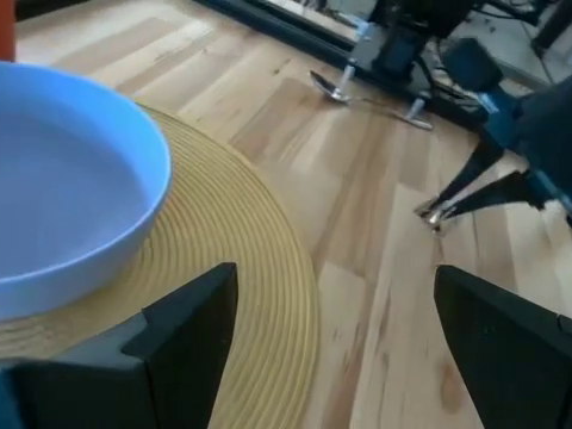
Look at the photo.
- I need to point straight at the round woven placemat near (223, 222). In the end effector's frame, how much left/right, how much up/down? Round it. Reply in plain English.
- The alignment correction needed for the round woven placemat near (223, 222) in the gripper frame is 3 inches to the left and 2 inches down.
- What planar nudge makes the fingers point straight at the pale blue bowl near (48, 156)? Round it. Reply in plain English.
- You'd go 7 inches to the left and 0 inches up.
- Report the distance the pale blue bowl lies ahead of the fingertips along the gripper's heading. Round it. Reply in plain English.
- Approximately 6 inches.
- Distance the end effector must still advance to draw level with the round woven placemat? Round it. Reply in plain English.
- Close to 7 inches.
